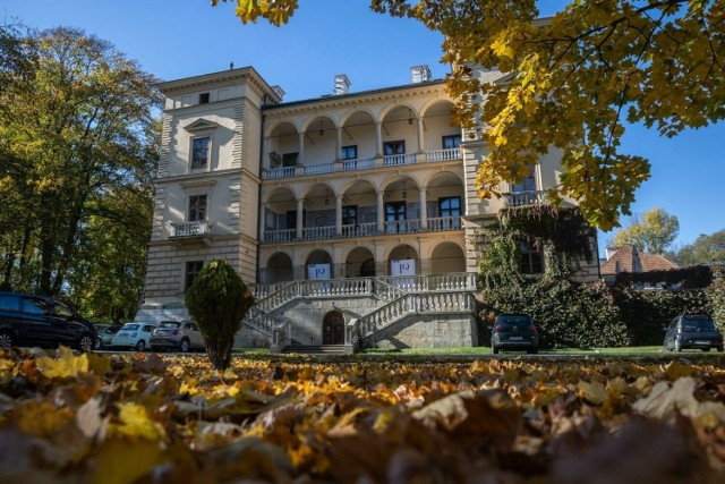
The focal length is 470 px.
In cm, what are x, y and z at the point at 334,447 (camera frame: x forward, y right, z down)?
(84, -5, 37)

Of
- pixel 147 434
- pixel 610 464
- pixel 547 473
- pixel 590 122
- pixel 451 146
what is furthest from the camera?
pixel 451 146

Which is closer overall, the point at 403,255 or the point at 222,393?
the point at 222,393

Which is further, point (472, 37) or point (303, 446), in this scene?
point (472, 37)

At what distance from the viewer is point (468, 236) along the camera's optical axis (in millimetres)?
25750

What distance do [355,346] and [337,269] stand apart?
351 inches

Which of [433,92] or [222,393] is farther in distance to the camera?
[433,92]

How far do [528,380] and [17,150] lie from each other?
32.3 meters

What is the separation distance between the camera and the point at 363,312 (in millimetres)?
23594

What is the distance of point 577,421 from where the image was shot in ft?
3.92

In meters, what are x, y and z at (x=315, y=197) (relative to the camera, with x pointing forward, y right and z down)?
(32.62, -3.27, -3.08)

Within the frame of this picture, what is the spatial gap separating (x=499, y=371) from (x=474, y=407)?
271 centimetres

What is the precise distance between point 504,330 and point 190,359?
1162cm

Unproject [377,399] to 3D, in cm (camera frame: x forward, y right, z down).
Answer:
(186, 6, 62)

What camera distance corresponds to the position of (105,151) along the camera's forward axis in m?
28.8

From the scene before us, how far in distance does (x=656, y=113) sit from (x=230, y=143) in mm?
27399

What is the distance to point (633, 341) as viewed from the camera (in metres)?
22.4

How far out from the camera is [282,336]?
23.0 meters

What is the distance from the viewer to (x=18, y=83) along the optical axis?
17.4 m

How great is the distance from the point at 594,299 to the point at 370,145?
17109 mm

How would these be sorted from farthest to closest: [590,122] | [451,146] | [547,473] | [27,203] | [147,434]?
[451,146]
[27,203]
[590,122]
[147,434]
[547,473]

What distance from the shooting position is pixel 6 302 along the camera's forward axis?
44.4ft

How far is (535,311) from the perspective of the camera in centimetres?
2314
